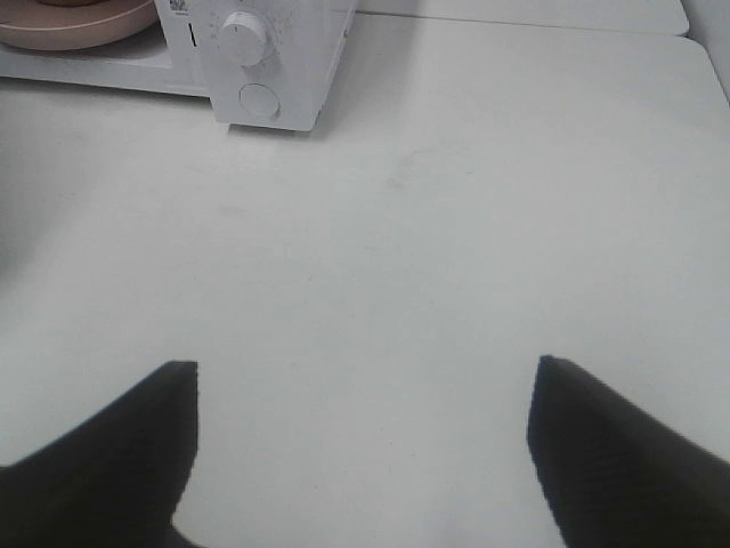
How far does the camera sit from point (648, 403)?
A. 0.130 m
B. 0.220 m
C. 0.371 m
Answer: C. 0.371 m
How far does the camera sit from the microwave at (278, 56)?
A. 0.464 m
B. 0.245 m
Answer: A. 0.464 m
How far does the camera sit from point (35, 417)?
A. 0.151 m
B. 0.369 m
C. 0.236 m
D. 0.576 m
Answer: B. 0.369 m
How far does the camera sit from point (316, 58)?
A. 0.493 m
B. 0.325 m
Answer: A. 0.493 m
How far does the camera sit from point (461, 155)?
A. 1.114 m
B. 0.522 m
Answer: B. 0.522 m
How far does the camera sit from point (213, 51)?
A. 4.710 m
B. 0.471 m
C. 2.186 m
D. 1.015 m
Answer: B. 0.471 m
